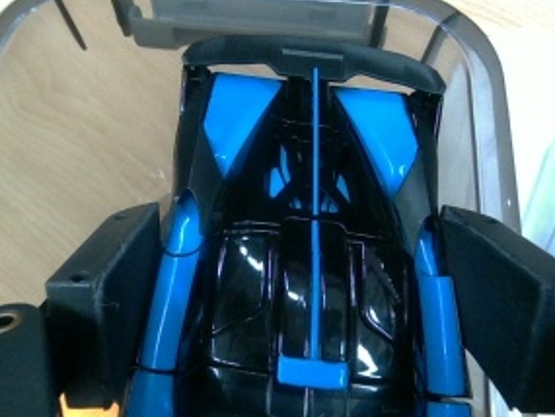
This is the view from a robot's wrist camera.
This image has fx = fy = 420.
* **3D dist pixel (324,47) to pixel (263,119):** 2.3 cm
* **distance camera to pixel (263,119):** 9.2 cm
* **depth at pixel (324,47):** 9.9 cm
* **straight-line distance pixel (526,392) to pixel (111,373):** 6.7 cm
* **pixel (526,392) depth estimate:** 7.0 cm
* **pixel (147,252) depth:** 8.1 cm
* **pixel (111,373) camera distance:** 6.6 cm
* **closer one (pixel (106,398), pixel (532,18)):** pixel (106,398)
